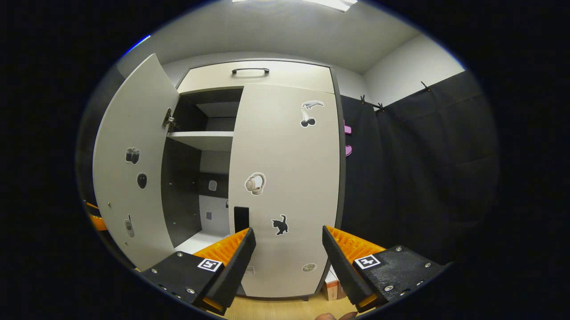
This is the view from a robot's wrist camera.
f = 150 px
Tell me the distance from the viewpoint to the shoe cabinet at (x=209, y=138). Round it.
0.38 m
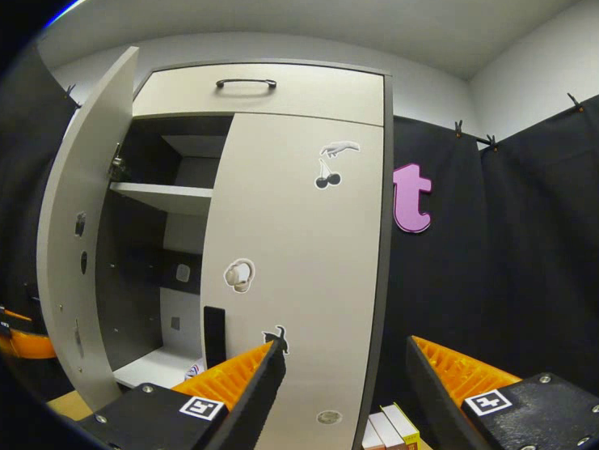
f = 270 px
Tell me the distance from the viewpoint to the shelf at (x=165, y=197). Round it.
0.47 m
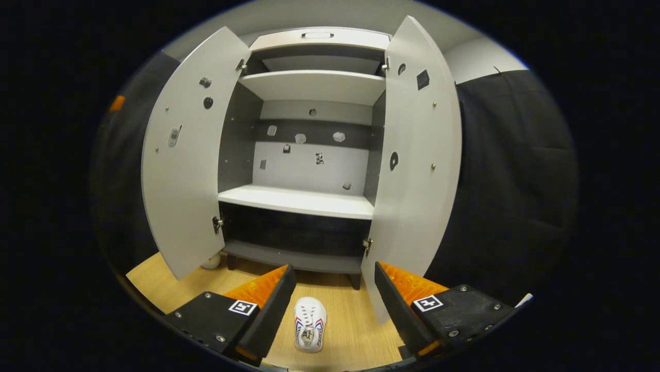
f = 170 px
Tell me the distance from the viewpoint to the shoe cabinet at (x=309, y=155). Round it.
0.62 m
